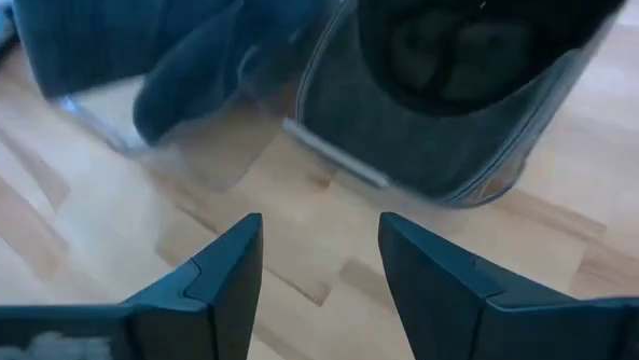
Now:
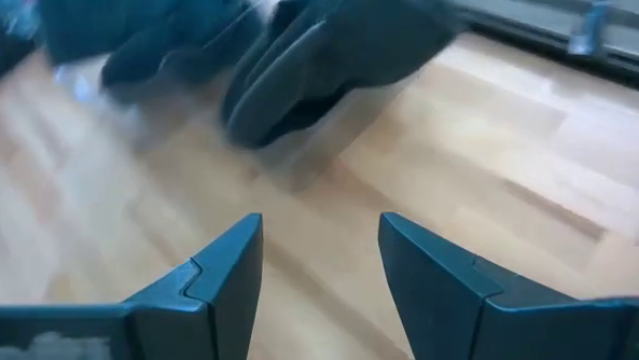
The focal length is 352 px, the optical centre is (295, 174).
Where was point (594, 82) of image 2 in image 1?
out of view
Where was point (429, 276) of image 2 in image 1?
on the gripper
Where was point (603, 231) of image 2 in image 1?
out of view
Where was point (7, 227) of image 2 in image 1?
[2, 296]
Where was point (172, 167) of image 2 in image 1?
[207, 188]
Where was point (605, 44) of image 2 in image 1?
out of view
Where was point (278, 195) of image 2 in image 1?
[361, 207]
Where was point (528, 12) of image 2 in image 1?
out of view
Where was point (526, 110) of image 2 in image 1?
out of view
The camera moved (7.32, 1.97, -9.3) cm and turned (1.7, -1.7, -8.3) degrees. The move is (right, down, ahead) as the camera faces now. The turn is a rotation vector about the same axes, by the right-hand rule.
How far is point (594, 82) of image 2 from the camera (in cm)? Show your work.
In image 1: out of view, so can't triangulate
Estimated depth ≈ 33.7 cm
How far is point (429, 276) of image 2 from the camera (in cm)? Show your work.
In image 1: it moves with the camera, so can't triangulate
Estimated depth ≈ 7.8 cm
